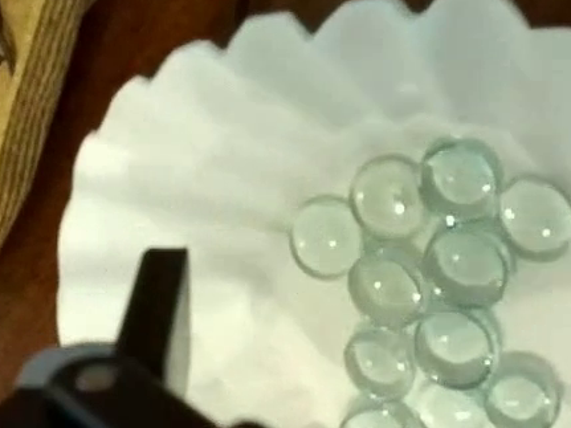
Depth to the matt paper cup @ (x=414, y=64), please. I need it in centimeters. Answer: 18.8 cm
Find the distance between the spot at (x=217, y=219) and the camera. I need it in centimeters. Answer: 23.7 cm
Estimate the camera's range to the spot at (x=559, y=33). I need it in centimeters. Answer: 16.7 cm
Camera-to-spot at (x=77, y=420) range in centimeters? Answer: 10.8 cm
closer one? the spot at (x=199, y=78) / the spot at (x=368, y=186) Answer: the spot at (x=199, y=78)
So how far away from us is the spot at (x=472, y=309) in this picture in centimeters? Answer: 22.7 cm
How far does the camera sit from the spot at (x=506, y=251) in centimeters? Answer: 22.0 cm
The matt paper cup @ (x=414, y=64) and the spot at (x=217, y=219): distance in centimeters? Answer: 7.1 cm
